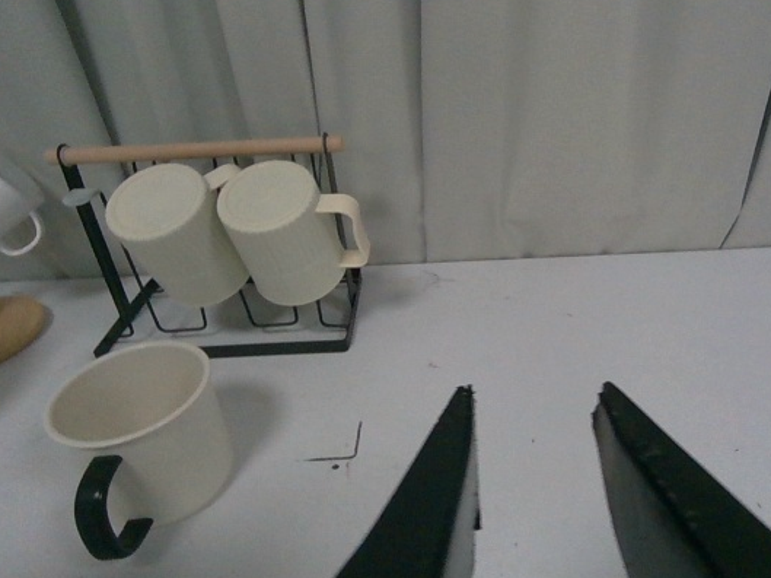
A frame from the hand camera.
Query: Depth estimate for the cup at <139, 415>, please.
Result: 410 mm
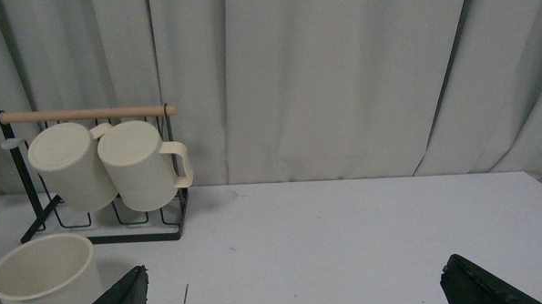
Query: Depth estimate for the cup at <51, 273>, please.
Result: 409 mm
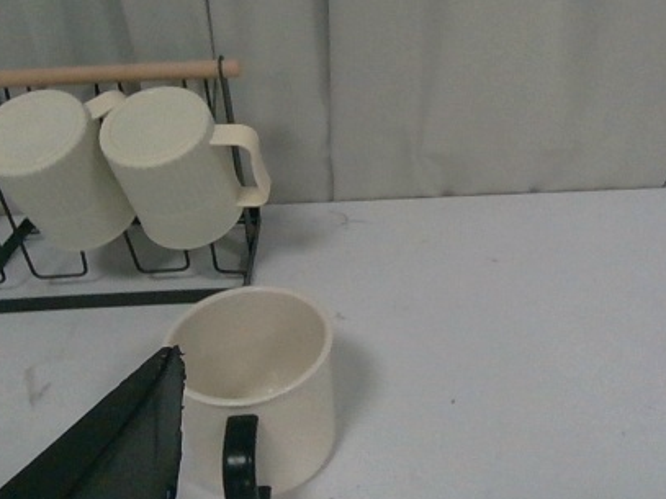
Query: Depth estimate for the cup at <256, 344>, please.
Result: 424 mm
